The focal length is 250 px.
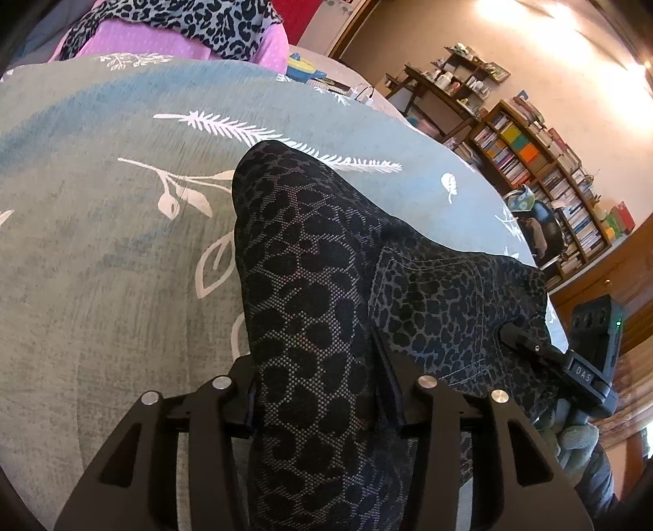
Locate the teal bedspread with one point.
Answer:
(102,265)

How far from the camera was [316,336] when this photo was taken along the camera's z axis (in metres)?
0.08

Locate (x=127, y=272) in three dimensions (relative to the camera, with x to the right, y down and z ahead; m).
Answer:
(-0.111, 0.002, 0.111)

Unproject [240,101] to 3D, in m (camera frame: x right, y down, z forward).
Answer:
(-0.097, -0.198, 0.236)

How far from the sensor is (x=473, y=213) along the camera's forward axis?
42.4 cm

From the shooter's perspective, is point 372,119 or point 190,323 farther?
point 372,119

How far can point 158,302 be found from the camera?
4.54 inches

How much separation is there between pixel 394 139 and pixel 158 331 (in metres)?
0.41

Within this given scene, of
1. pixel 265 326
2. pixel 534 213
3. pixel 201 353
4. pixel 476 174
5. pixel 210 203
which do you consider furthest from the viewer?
pixel 534 213

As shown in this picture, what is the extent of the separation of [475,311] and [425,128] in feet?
9.41

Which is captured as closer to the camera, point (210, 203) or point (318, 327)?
point (318, 327)

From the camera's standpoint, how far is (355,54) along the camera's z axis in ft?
11.84

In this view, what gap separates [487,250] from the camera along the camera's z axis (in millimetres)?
390

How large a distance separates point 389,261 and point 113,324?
0.17 m

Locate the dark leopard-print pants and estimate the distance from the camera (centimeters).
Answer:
[440,298], 15.9 centimeters

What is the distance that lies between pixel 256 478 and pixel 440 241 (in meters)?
0.32

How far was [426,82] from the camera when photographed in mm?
2094

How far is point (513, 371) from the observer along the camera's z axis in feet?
0.52

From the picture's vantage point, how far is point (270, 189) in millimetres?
117
